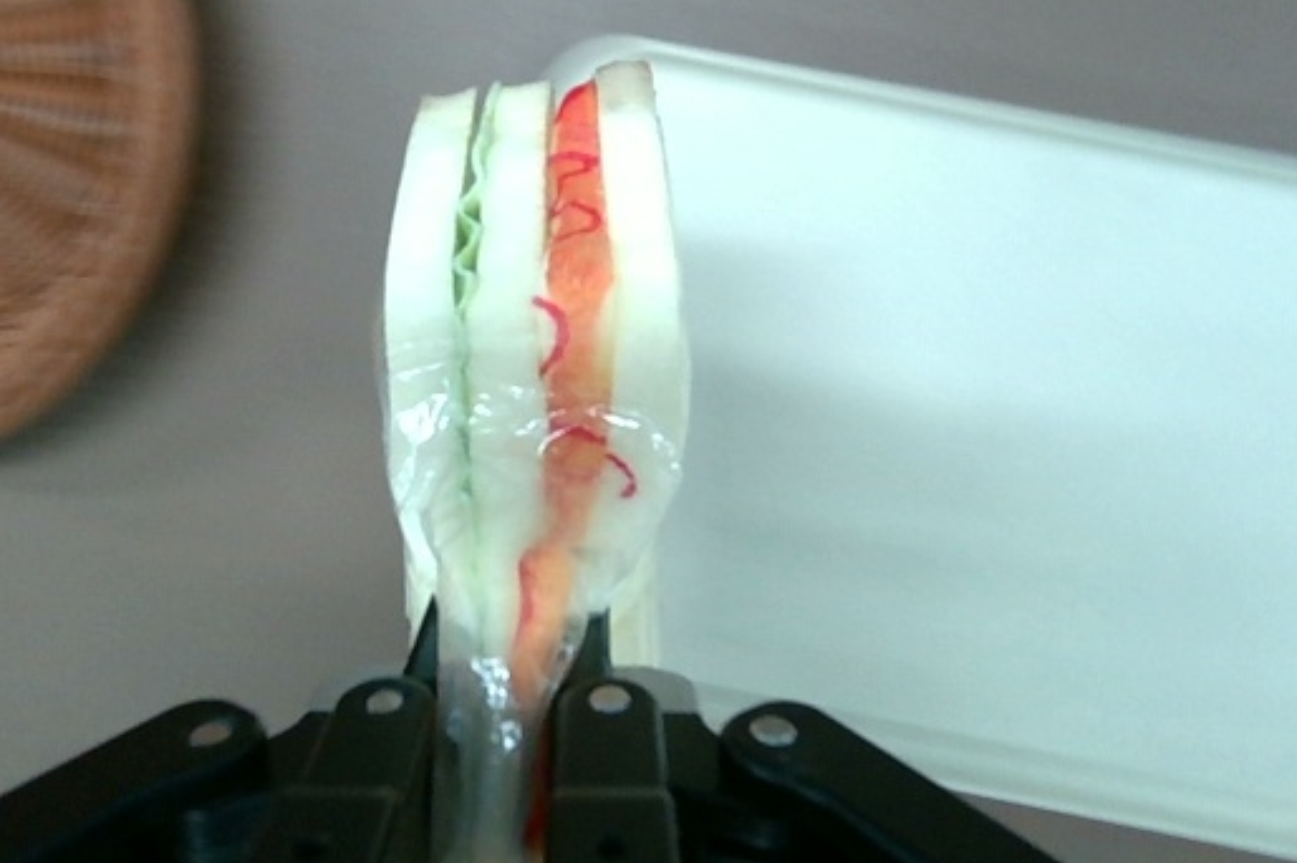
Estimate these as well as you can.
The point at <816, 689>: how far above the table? It's 0 mm up.
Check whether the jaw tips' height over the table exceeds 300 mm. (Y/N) N
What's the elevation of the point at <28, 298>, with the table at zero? It's 17 mm up.
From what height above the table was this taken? The camera is at 374 mm.
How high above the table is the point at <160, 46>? Its height is 54 mm.
